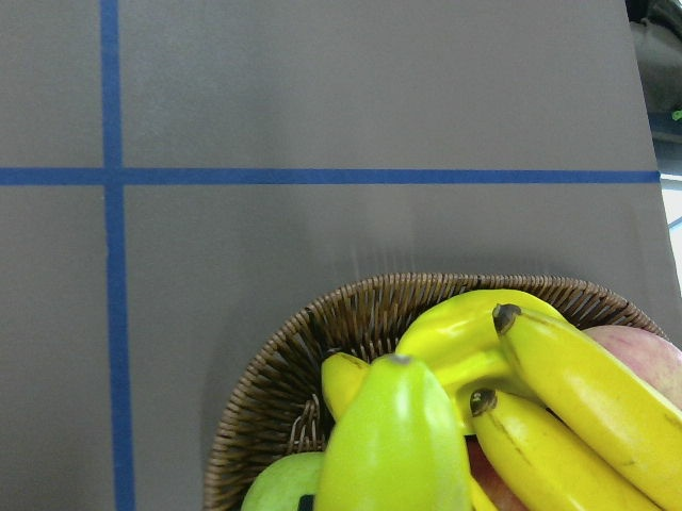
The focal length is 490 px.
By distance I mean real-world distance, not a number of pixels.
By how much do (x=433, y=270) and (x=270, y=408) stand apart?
14.2 cm

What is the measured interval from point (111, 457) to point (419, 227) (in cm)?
23.2

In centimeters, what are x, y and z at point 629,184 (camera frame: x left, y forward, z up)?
(-23.1, 39.3, 5.5)

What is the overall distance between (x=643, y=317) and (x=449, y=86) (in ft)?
0.678

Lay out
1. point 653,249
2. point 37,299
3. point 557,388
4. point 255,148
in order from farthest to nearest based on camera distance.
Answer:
point 653,249 > point 255,148 > point 37,299 > point 557,388

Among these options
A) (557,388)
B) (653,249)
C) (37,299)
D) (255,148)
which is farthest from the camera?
(653,249)

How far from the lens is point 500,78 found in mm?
376

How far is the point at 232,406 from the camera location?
25.2 centimetres

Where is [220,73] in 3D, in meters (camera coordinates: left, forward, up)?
(0.078, 0.317, 0.116)

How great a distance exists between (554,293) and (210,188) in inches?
8.86

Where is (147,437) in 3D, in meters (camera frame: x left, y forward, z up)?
(0.108, 0.273, -0.102)

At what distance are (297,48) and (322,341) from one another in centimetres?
19.9

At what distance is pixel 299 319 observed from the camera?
266mm

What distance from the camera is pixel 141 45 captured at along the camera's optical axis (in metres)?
0.306

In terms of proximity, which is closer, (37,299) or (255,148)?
(37,299)

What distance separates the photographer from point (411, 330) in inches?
10.72

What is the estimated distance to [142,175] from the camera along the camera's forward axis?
11.60 inches

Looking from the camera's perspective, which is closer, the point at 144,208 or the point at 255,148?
the point at 144,208

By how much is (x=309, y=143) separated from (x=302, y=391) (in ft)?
0.521

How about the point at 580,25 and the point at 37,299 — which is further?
the point at 580,25

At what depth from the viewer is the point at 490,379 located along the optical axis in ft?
0.780

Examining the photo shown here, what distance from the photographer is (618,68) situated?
1.343ft

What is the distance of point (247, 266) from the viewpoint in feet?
0.993
